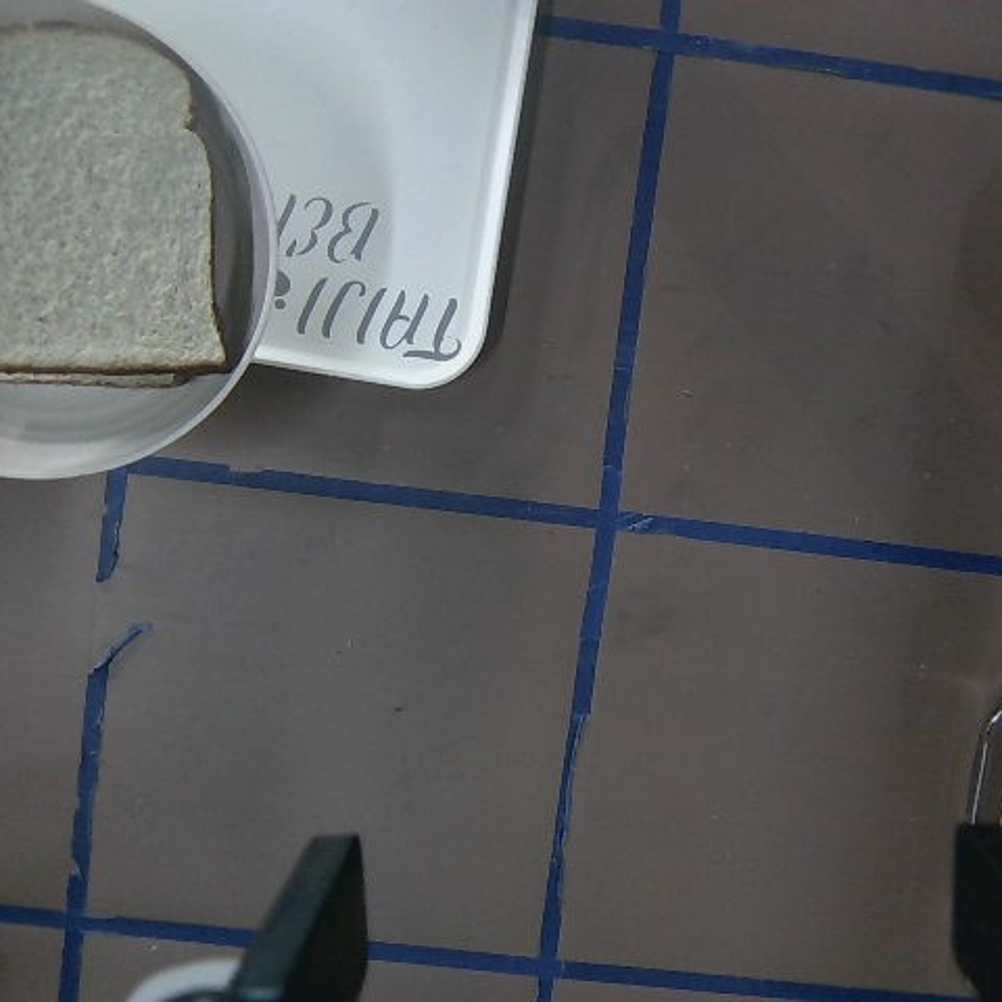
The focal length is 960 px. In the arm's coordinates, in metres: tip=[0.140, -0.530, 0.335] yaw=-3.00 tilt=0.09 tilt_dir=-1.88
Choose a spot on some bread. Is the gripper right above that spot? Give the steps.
Bread: at (67, 259)
Going straight down, the gripper lands at: (583, 605)
Offset right in the picture ≈ -0.198 m
Offset up in the picture ≈ 0.151 m
Picture right, in the arm's axes = (cos(yaw), sin(yaw)) = (cos(-3.00), sin(-3.00)) = (-0.990, -0.141)
Picture up, in the arm's axes = (-sin(yaw), cos(yaw)) = (0.141, -0.990)
Move = offset right · picture right + offset up · picture up = -0.198 · (-0.990, -0.141) + 0.151 · (0.141, -0.990) = (0.217, -0.122) m
New position = tip + move = (0.140, -0.530) + (0.217, -0.122) = (0.357, -0.652) m
Length of the move = √(0.217² + (-0.122)²) = 0.249 m
Lined up (within 0.02 m)? 0.249 ≥ 0.02, so no
